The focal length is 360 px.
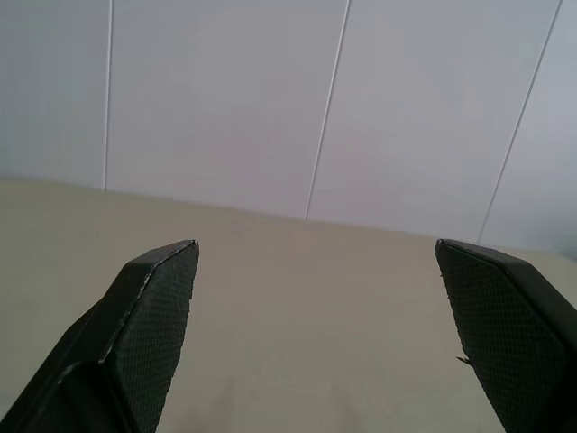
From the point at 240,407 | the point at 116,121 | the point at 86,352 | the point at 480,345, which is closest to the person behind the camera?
the point at 86,352

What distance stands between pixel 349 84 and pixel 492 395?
62.6cm

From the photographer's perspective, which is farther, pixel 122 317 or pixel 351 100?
pixel 351 100

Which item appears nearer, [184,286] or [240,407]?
[184,286]

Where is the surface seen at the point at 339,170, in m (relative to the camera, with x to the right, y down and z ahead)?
(0.097, -0.092, 0.684)

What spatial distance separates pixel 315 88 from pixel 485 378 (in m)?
0.616

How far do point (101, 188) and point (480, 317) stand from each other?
27.82 inches

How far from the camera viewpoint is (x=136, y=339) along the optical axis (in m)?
0.064

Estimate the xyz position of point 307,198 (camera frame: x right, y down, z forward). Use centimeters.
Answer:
(3.7, -3.7, 69.8)

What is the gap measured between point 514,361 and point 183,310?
75mm

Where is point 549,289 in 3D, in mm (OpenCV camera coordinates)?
(51, 14, 69)

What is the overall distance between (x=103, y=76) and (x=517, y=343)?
698 mm

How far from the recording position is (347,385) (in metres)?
0.271

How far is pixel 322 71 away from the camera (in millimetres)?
625

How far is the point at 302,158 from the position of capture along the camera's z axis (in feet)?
2.211

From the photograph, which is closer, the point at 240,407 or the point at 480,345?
the point at 480,345

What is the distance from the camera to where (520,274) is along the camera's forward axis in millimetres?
72

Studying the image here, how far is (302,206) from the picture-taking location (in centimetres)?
70.2

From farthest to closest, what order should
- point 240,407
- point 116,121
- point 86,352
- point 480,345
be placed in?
1. point 116,121
2. point 240,407
3. point 480,345
4. point 86,352

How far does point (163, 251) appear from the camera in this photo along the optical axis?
88 mm

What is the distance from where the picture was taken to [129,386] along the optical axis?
0.203 ft

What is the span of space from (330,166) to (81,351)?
25.35 inches

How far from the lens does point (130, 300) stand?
0.217ft
